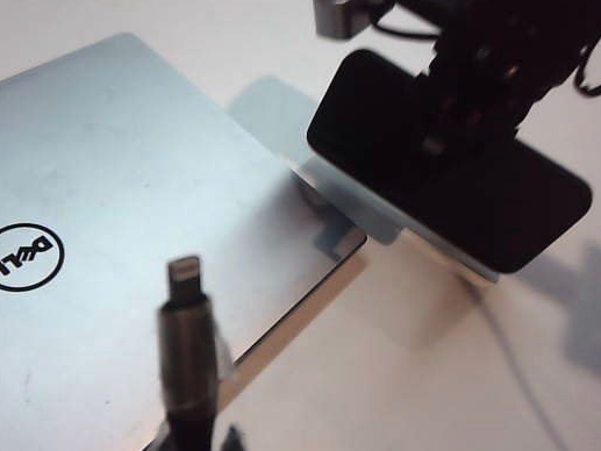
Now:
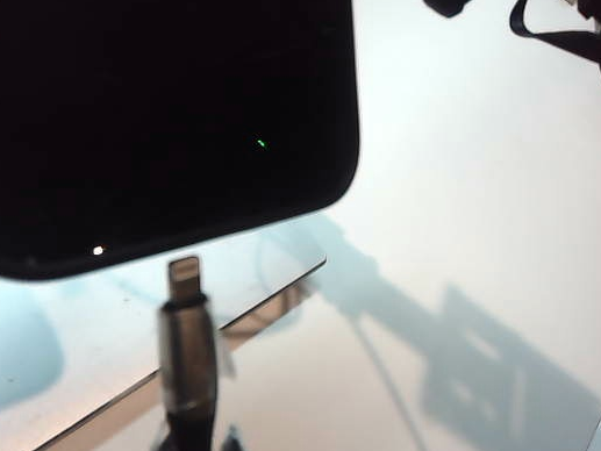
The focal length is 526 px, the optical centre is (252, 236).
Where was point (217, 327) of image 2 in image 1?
[273, 324]
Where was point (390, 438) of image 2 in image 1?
[456, 395]
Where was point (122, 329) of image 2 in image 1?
hidden
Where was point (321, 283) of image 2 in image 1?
[367, 261]
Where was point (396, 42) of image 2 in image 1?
out of view
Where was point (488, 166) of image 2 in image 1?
hidden
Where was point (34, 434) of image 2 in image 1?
[133, 443]
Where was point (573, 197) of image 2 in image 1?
out of view
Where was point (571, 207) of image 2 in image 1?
out of view
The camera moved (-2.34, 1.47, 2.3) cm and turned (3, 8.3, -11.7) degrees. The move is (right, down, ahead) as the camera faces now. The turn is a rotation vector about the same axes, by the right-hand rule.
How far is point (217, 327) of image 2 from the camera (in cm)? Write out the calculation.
In image 1: (273, 324)
Lens distortion: small
With the camera's turn undone = (273, 324) rotated by (-3, -8.3, 11.7) degrees = (175, 348)
Disparity in x = 175 - 217 = -42 px
Pixels from centre = 175 - 252 = -77 px
Depth = (focal length · move right - pixels from centre · move ahead) / disparity = (526 · (-2.34) - (-77) · 2.3) / (-42) = (-1230.84 - (-177.1)) / (-42) = -1053.74 / (-42) = 25.1 cm
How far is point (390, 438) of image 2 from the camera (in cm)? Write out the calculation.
In image 1: (456, 395)
Lens distortion: small
With the camera's turn undone = (456, 395) rotated by (-3, -8.3, 11.7) degrees = (338, 448)
Disparity in x = 338 - 390 = -52 px
Pixels from centre = 338 - 252 = 86 px
Depth = (focal length · move right - pixels from centre · move ahead) / disparity = (526 · (-2.34) - 86 · 2.3) / (-52) = (-1230.84 - 197.8) / (-52) = -1428.64 / (-52) = 27.5 cm
